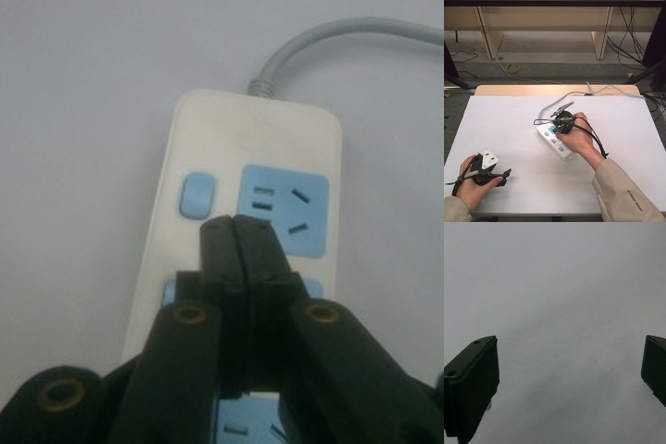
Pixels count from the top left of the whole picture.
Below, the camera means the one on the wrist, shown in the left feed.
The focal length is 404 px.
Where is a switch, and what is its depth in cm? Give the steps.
Position in the image: (198, 195)
Edges: (192, 219), (202, 173)
Span in the image = sqrt((202 - 192)^2 + (219 - 173)^2) = 47 px
Actual span ≈ 1.9 cm
Distance = focal length * actual span / span in the image = 404 * 1.9 / 47 = 16.3 cm
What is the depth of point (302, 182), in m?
0.160
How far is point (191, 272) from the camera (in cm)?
9.2
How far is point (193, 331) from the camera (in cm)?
6.8
